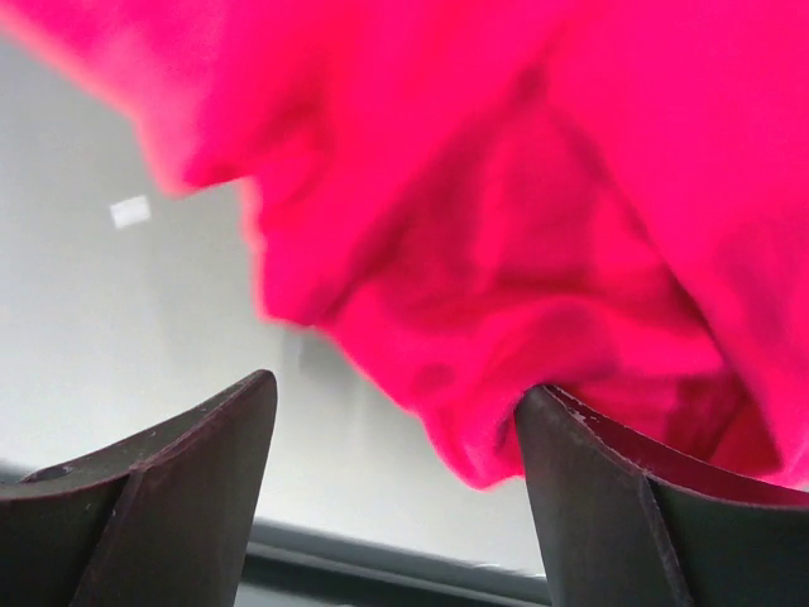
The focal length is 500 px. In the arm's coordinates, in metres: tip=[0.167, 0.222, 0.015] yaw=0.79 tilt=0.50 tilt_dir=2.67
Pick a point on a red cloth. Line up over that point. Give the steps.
Red cloth: at (510, 195)
Going straight down, the gripper lands at: (392, 374)
Offset right in the picture ≈ 0.029 m
Offset up in the picture ≈ 0.055 m
Picture right, in the arm's axes = (cos(yaw), sin(yaw)) = (cos(0.79), sin(0.79)) = (0.704, 0.710)
Picture up, in the arm's axes = (-sin(yaw), cos(yaw)) = (-0.710, 0.704)
Move = offset right · picture right + offset up · picture up = 0.029 · (0.704, 0.710) + 0.055 · (-0.710, 0.704) = (-0.019, 0.059) m
Goal = tip + move = (0.167, 0.222) + (-0.019, 0.059) = (0.148, 0.281) m
Distance to move = √((-0.019)² + 0.059²) = 0.062 m
Already lined up (within 0.02 m)? 0.062 ≥ 0.02, so no
